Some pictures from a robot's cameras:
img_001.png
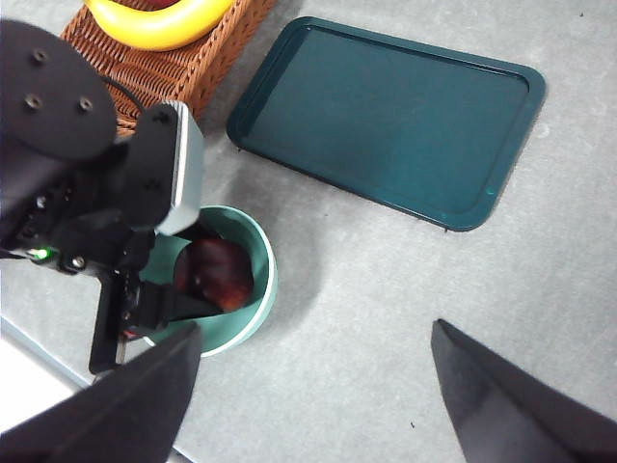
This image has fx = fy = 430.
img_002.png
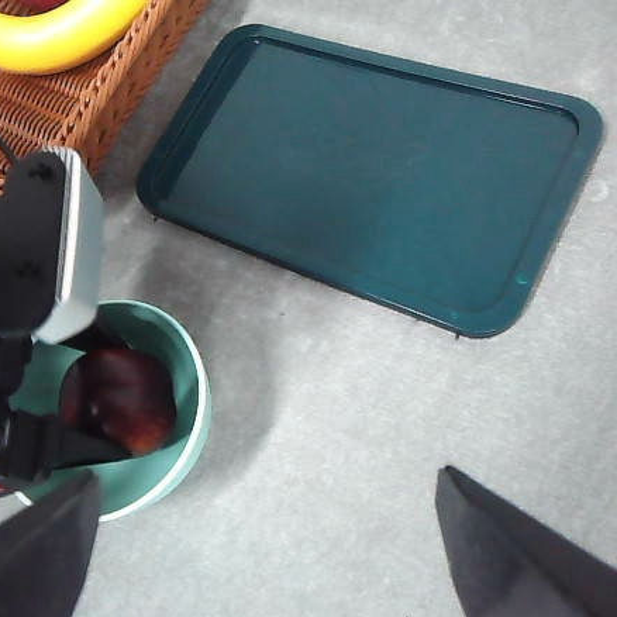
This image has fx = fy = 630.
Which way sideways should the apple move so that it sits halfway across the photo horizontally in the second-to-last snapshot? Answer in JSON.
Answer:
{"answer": "right"}
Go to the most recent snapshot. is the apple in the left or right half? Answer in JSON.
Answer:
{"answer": "left"}
